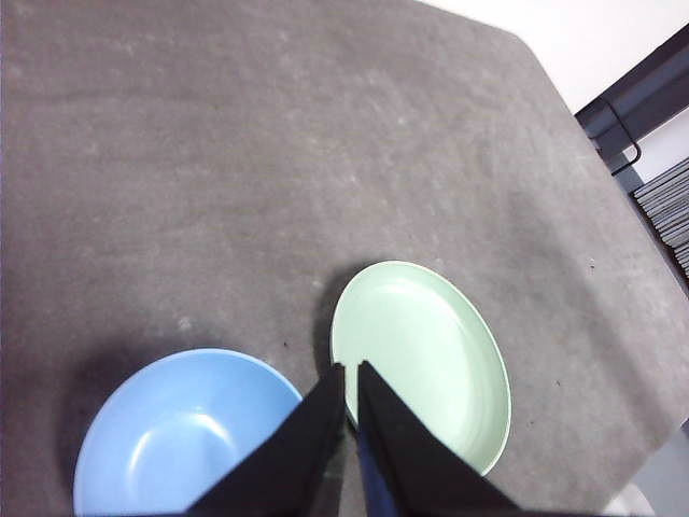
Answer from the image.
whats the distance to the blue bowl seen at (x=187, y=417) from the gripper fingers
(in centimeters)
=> 24 centimeters.
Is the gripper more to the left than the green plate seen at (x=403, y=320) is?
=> Yes.
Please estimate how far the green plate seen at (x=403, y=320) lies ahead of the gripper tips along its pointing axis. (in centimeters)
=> 32 centimeters.
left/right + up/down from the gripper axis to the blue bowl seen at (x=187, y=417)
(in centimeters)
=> Left: 11 centimeters, then down: 14 centimeters.
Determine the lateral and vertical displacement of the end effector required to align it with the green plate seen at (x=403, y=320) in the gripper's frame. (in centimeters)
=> Right: 5 centimeters, then down: 15 centimeters.
